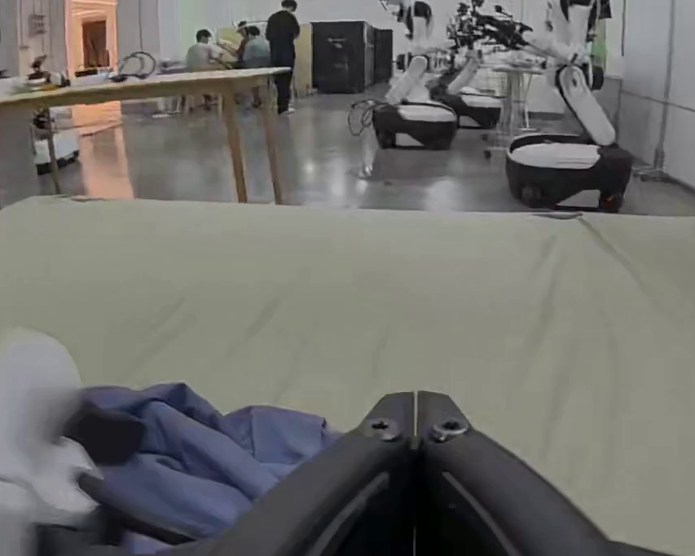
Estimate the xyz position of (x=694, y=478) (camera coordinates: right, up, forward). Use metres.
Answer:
(0.312, -0.206, 0.330)

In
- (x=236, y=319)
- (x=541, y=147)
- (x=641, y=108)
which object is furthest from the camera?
(x=641, y=108)

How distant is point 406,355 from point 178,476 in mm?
307

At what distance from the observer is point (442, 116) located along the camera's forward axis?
3.507 meters

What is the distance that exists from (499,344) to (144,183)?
322.1 cm

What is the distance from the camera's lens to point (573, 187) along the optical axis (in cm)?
216.7

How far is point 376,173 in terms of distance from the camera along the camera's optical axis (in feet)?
10.345

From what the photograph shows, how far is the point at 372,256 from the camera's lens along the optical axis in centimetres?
83.7

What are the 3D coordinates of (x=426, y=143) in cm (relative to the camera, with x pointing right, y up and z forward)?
(63.3, 109.0, 358.9)

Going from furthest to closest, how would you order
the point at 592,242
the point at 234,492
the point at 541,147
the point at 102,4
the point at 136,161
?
the point at 102,4, the point at 136,161, the point at 541,147, the point at 592,242, the point at 234,492

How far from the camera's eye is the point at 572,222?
946 mm

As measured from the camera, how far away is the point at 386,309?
66.7 cm

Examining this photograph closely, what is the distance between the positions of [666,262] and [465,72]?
168.49 inches

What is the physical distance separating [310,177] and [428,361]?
8.979 ft

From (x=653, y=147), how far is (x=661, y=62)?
64.1 cm

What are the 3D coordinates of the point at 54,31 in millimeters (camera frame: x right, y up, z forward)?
(-5073, 3768, 6014)

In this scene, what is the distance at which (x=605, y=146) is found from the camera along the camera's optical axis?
213.9cm

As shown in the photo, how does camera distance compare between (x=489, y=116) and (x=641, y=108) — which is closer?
(x=641, y=108)

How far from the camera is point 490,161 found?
131.77 inches

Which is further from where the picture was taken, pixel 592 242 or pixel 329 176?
pixel 329 176

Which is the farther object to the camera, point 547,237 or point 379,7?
point 379,7

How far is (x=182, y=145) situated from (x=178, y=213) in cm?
385.4

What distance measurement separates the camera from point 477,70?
14.200 ft
